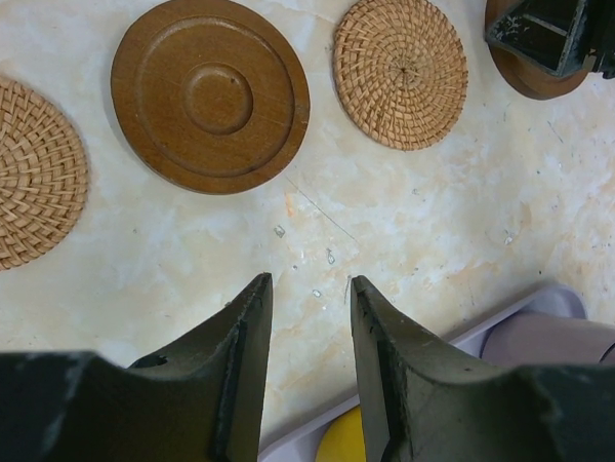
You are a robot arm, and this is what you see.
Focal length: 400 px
> Identify the one closer to the camera: the point at <374, 348> or the point at <476, 315>.
the point at <374, 348>
> As seen in the photo, which lies farther from the camera: the point at <90, 322> or the point at <470, 307>?
the point at <470, 307>
> Check whether the point at <590, 188> lies at a greater depth than the point at <60, 152>.
yes
> the camera and the point at <120, 295> more than 90 millimeters apart?
yes
> Can you estimate how far the point at <90, 322> is from the point at <476, 315>?
roughly 263 millimeters
